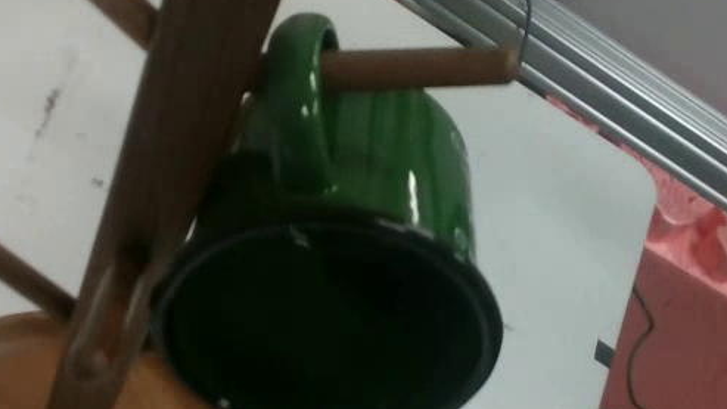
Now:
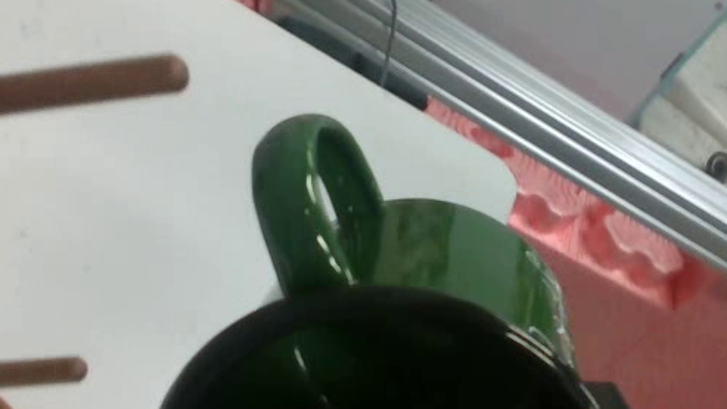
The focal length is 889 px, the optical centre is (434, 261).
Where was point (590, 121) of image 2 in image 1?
[718, 130]
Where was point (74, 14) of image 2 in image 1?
hidden
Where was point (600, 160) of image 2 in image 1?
[726, 169]
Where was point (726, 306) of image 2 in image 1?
out of view
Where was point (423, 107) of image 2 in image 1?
hidden
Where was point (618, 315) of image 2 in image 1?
[725, 328]
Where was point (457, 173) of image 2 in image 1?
[598, 173]
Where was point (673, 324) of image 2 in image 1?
out of view
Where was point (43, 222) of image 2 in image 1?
hidden
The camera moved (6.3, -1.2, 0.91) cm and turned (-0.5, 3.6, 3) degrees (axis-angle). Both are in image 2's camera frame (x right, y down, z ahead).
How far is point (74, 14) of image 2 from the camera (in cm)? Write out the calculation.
Same point in image 1: hidden, so can't triangulate
Depth: about 62.2 cm
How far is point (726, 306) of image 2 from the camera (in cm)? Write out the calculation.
Same point in image 1: out of view, so can't triangulate
Depth: about 109.8 cm
